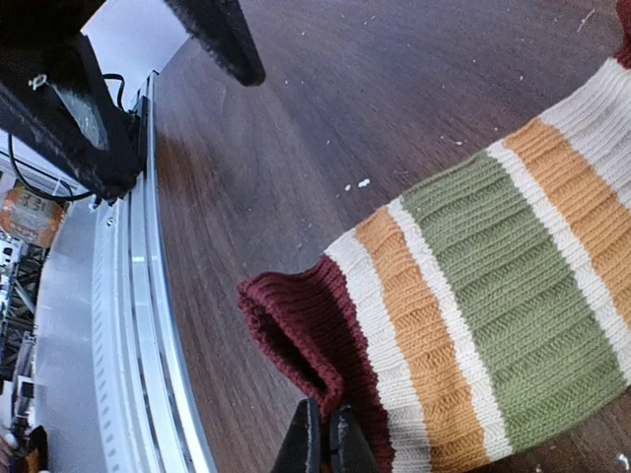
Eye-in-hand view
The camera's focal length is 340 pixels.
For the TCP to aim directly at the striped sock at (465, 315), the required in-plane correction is 3.6 cm to the right and 3.5 cm up.
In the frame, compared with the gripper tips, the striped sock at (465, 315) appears higher.
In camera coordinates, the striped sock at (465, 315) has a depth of 8.0 cm.
